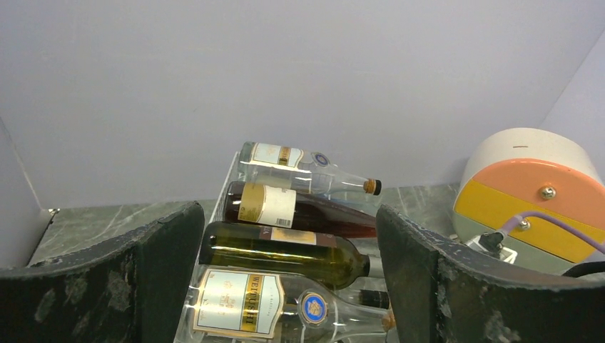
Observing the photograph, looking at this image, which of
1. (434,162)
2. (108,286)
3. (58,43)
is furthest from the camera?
(434,162)

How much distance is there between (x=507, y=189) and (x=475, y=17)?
341mm

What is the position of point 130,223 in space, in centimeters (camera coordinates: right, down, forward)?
(-34.5, 10.0, 61.7)

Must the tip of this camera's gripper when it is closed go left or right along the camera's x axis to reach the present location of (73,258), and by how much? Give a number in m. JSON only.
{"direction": "left", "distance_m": 0.054}

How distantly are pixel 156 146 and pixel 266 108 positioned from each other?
0.752 feet

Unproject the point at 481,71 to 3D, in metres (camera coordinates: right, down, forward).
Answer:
(0.400, -0.225, 0.676)

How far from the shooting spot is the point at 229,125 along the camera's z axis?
0.617 m

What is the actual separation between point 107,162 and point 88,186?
74 mm

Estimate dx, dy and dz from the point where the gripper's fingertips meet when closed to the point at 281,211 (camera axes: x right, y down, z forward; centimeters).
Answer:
(-2.4, 3.9, 31.2)

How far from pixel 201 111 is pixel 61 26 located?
23.8 centimetres

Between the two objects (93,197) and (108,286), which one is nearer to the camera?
(108,286)

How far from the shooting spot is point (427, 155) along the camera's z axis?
78.3 cm

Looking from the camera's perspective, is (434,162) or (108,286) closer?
(108,286)

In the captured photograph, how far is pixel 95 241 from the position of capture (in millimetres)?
573

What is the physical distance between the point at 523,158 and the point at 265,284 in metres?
0.488

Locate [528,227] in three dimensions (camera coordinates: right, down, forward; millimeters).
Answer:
(408, 97, 547)

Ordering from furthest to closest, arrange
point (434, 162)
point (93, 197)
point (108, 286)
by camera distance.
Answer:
point (434, 162), point (93, 197), point (108, 286)

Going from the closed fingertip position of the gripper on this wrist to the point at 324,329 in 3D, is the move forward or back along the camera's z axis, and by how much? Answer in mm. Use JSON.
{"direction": "forward", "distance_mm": 170}

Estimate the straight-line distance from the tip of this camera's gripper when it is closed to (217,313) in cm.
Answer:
20.8

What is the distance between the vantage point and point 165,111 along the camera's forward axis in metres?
0.573

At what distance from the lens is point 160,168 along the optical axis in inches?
25.03

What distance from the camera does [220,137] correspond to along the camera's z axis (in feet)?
2.060

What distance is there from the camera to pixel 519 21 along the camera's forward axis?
24.61 inches

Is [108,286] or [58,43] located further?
[58,43]

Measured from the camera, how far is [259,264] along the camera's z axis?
0.388 m

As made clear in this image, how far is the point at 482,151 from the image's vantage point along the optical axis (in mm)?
633

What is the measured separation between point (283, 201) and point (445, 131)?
1.628ft
